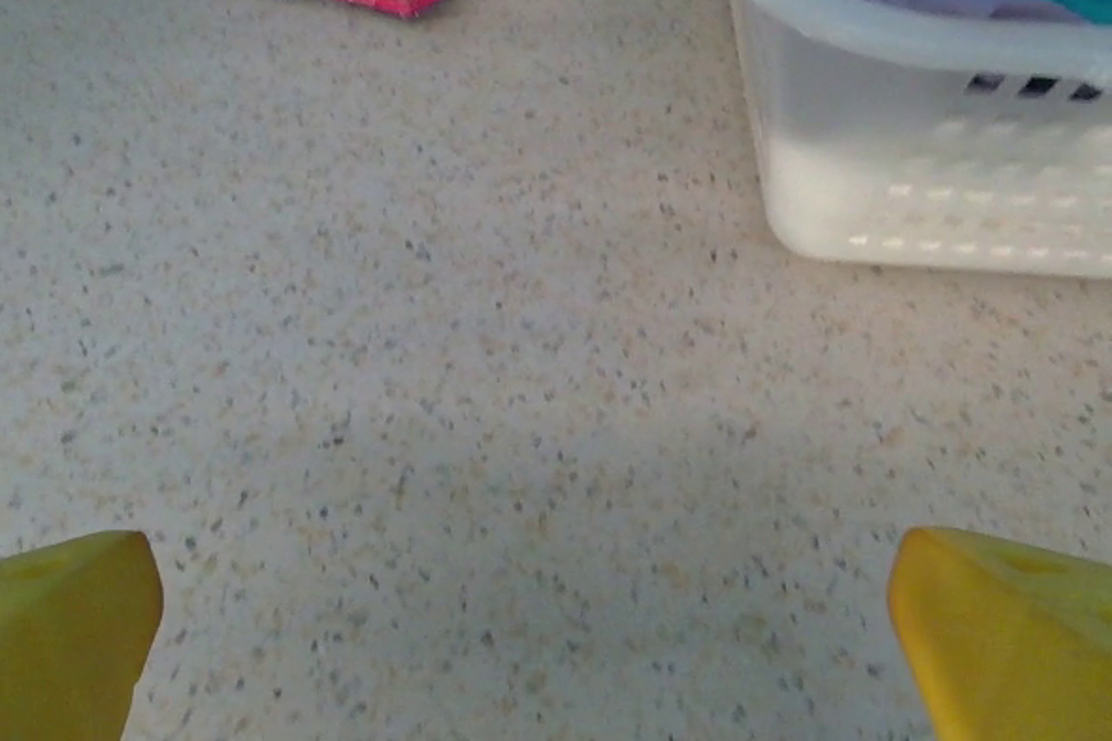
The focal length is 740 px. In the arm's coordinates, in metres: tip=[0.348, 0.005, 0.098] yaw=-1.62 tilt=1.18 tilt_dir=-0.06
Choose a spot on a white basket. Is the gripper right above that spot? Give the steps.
White basket: pixel (926, 138)
Where the gripper would land: (520, 720)
Offset right in the picture ≈ 0.094 m
Offset up in the picture ≈ 0.102 m
Picture right, in the arm's axes = (cos(yaw), sin(yaw)) = (cos(-1.62), sin(-1.62)) = (-0.049, -0.999)
Picture up, in the arm's axes = (-sin(yaw), cos(yaw)) = (0.999, -0.049)
Move = offset right · picture right + offset up · picture up = 0.094 · (-0.049, -0.999) + 0.102 · (0.999, -0.049) = (0.097, -0.099) m
Target = tip + move = (0.348, 0.005) + (0.097, -0.099) = (0.445, -0.094) m
Length of the move = √(0.097² + (-0.099)²) = 0.139 m
Lined up (within 0.02 m)? 0.139 ≥ 0.02, so no
